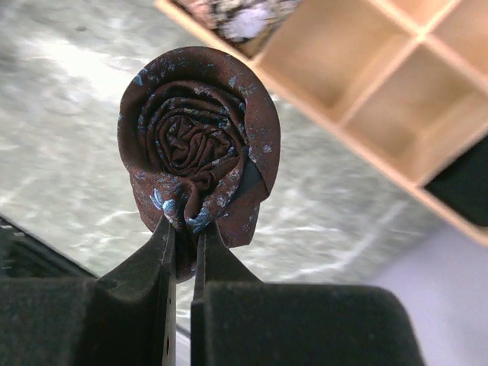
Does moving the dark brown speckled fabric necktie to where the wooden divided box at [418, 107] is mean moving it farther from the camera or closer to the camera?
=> farther
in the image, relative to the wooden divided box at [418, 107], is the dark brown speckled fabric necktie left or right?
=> left
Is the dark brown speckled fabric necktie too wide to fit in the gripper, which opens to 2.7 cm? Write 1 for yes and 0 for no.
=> 1
